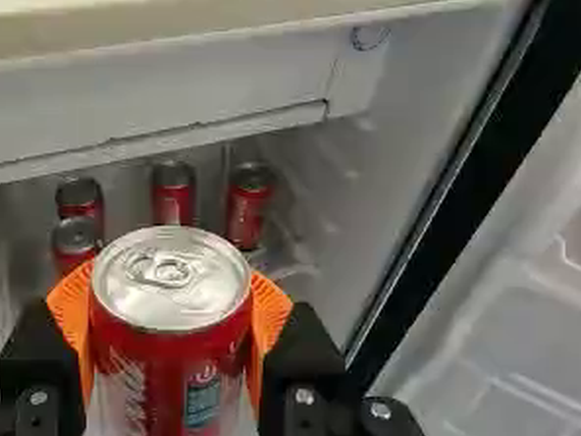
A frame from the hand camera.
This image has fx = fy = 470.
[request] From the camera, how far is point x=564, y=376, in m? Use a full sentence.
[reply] From the lens, point x=564, y=376 is about 0.42 meters away.
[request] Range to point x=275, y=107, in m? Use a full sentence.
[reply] The depth of point x=275, y=107 is 0.43 meters.
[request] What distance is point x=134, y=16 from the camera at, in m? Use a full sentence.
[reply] The estimated depth of point x=134, y=16 from the camera is 0.22 meters.
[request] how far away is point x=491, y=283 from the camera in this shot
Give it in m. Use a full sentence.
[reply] The estimated depth of point x=491, y=283 from the camera is 0.41 meters.
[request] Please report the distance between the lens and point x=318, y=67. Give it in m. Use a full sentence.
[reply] In this image, the depth of point x=318, y=67 is roughly 0.42 meters.
